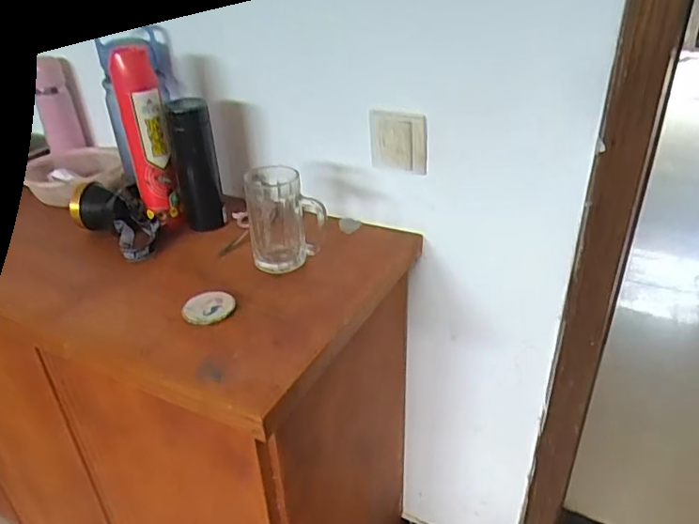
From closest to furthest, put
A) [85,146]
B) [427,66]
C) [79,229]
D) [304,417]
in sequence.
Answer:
[427,66] → [304,417] → [79,229] → [85,146]

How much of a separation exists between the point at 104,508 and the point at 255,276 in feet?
1.82

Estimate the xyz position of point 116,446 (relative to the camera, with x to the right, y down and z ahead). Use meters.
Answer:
(-0.350, 0.278, 0.852)

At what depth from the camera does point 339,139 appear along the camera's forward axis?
102.9 cm

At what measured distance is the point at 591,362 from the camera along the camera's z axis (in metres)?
0.95

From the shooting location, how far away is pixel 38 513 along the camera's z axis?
4.080 ft

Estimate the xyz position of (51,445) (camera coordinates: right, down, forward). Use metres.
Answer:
(-0.538, 0.331, 1.021)

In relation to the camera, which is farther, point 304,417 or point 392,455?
point 392,455

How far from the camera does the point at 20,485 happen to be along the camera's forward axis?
47.92 inches

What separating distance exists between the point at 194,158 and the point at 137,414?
40.1cm

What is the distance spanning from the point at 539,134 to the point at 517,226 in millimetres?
306

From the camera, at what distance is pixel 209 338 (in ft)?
2.29

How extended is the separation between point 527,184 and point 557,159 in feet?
0.24

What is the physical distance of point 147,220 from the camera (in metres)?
0.96

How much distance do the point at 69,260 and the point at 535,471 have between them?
0.92 metres

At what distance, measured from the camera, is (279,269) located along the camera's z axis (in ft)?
2.73

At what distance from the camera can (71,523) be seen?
1.15 metres

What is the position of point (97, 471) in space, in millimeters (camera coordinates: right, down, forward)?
(-425, 353, 952)

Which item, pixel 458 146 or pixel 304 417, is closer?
pixel 304 417

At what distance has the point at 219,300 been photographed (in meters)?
0.76

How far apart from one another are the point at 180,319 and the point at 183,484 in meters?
0.24

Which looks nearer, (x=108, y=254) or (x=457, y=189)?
(x=108, y=254)

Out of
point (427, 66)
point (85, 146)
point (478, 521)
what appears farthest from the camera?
point (478, 521)
